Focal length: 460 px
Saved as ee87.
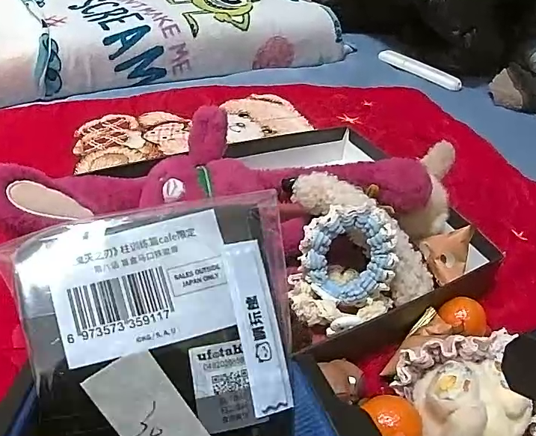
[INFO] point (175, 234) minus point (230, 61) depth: -57.4 cm.
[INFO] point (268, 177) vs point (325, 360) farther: Point (268, 177).
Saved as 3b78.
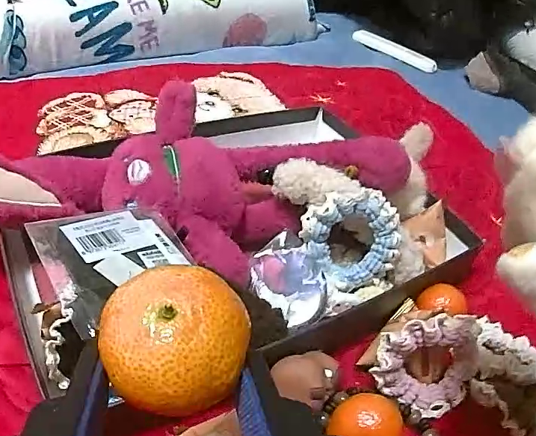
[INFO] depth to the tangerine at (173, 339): 10.1 cm.
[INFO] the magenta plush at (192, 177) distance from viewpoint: 27.9 cm.
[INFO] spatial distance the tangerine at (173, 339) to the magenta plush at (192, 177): 18.8 cm.
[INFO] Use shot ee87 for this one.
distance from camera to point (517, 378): 12.0 cm.
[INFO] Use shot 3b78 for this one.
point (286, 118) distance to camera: 43.1 cm.
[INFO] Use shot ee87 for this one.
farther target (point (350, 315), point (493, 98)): Point (493, 98).
